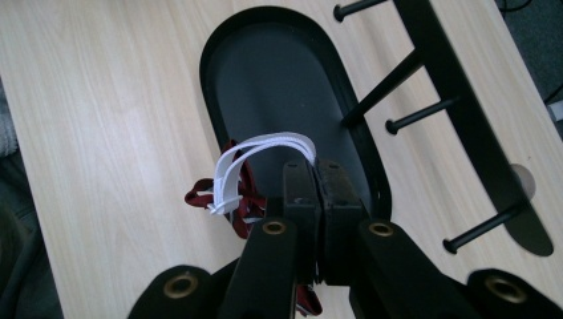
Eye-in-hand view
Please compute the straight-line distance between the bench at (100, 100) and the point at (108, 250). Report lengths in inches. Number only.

6.4

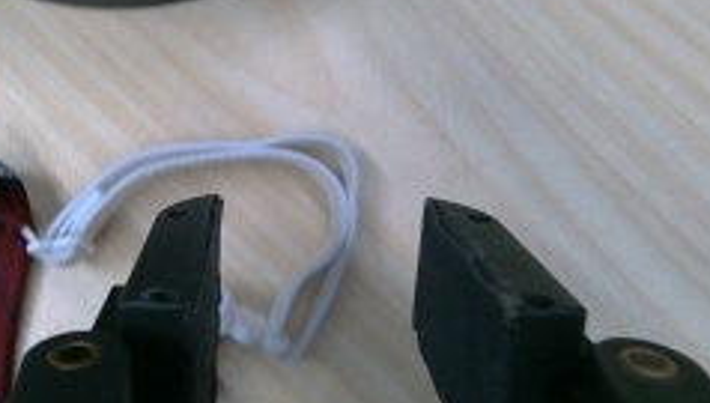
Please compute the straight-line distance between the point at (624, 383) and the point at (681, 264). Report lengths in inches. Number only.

3.5

